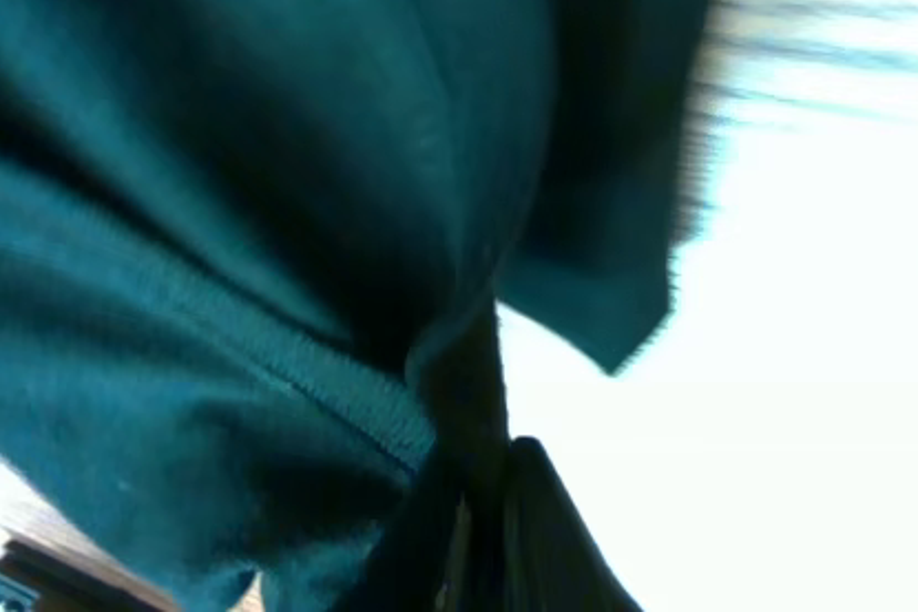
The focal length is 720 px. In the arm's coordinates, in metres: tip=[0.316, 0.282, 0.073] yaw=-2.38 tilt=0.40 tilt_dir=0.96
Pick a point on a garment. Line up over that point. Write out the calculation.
Garment: pixel (197, 173)
Where the gripper would land: (620, 218)
Gap right in the picture ~ -0.099 m
Gap up in the picture ~ 0.000 m
Picture right, in the arm's axes = (cos(yaw), sin(yaw)) = (cos(-2.38), sin(-2.38)) = (-0.724, -0.690)
Picture up, in the arm's axes = (-sin(yaw), cos(yaw)) = (0.690, -0.724)
Move = gap right * picture right + gap up * picture up = -0.099 * (-0.724, -0.690) + 0.000 * (0.690, -0.724) = (0.072, 0.068) m
Target = tip + move = (0.316, 0.282) + (0.072, 0.068) = (0.388, 0.350) m
Length of the move = sqrt(0.072**2 + 0.068**2) = 0.099 m
Lined up before moving (within 0.02 m)? 0.099 >= 0.02, so no
